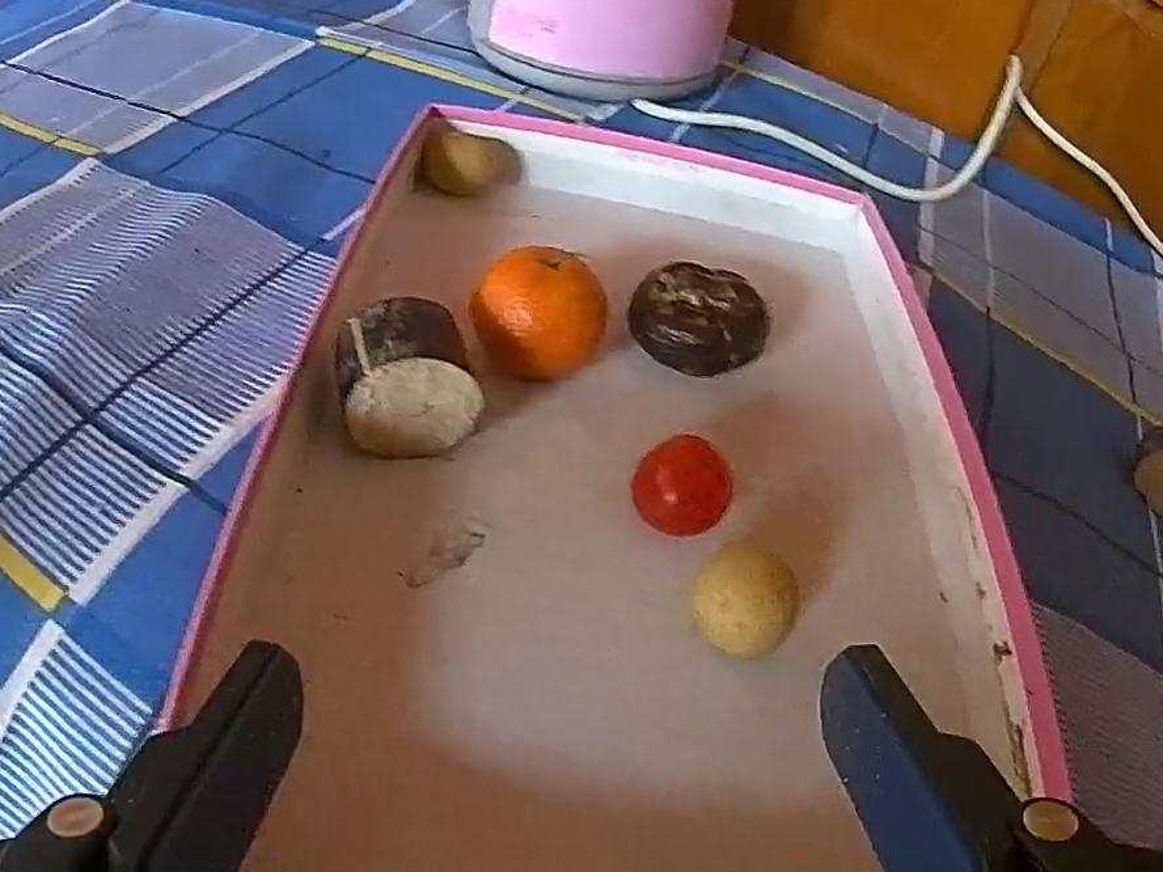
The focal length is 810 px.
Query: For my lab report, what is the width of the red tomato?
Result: 2.5 centimeters
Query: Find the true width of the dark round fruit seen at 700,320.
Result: 4.4 centimeters
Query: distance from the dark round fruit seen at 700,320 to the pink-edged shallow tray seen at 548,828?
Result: 15.1 centimeters
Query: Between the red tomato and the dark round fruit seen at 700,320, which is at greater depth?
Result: The dark round fruit
